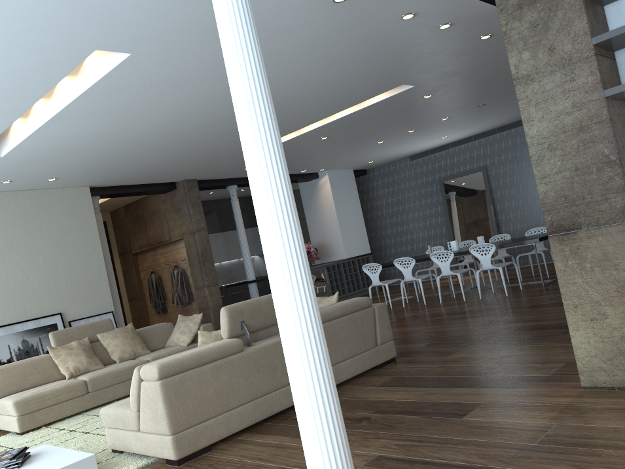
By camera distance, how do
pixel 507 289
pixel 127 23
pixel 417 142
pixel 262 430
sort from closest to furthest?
1. pixel 127 23
2. pixel 262 430
3. pixel 507 289
4. pixel 417 142

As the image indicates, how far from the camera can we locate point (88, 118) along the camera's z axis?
19.1 feet

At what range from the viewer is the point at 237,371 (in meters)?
4.33

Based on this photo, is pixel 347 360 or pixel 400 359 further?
pixel 400 359

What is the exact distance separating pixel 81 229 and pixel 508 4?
7.31 meters

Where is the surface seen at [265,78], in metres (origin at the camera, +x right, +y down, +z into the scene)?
(-0.19, -0.64, 2.37)

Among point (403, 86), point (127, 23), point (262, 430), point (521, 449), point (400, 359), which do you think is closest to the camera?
point (521, 449)

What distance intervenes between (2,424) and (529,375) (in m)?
5.39

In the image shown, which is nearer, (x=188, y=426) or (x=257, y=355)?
(x=188, y=426)

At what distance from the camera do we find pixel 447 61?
6.52 meters

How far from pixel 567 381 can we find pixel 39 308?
7.20 meters

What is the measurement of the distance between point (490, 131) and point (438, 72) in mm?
5970

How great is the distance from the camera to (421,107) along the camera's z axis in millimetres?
8623

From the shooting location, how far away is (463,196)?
12948mm

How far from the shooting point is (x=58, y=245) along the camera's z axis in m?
8.73

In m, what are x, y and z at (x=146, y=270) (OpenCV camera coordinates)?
(-3.43, 0.75, 12.01)

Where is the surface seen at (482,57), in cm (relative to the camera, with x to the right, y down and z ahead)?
(195, -203, 663)

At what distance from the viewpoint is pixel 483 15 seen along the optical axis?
207 inches

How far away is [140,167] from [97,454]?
196 inches

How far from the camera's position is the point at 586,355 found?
362cm

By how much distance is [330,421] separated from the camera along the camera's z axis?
7.47ft

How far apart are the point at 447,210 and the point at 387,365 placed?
8200 millimetres

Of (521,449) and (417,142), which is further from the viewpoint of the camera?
(417,142)
